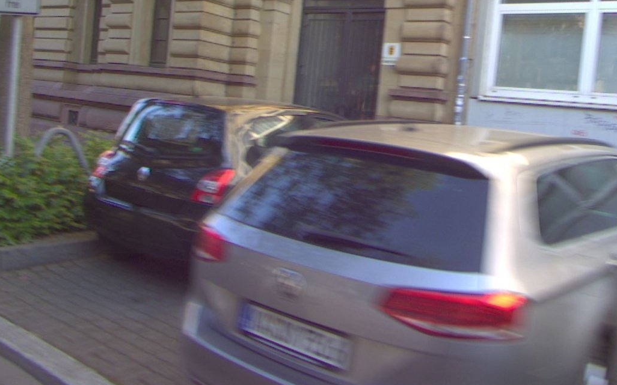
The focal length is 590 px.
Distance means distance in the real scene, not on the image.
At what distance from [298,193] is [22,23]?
468 centimetres

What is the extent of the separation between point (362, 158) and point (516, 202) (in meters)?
0.66

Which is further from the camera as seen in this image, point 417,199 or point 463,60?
point 463,60

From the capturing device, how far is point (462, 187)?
2.11m

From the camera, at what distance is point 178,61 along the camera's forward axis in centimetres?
1206

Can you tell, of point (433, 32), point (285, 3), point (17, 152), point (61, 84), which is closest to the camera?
point (17, 152)

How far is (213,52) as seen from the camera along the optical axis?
1186 cm

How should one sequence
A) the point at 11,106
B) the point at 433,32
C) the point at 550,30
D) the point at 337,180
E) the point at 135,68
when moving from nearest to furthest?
the point at 337,180 → the point at 11,106 → the point at 550,30 → the point at 433,32 → the point at 135,68

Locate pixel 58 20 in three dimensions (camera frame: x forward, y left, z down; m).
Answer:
(15.57, 6.14, -4.15)

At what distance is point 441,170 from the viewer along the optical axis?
226cm

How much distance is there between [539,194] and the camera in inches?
92.4

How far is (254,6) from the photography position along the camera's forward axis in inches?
466

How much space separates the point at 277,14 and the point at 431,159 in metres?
10.1

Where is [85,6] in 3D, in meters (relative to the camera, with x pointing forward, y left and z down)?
(15.57, 5.52, -4.53)

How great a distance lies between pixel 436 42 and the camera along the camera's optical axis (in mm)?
9255

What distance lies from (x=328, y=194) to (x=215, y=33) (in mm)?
10196

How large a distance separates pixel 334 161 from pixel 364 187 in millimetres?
261

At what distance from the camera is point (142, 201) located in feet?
15.6

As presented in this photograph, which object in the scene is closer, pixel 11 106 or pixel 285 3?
pixel 11 106

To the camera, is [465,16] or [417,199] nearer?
[417,199]

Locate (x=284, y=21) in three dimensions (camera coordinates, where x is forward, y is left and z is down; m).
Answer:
(11.95, 0.47, -3.33)

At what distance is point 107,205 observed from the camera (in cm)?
508

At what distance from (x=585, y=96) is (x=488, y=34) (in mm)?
1843
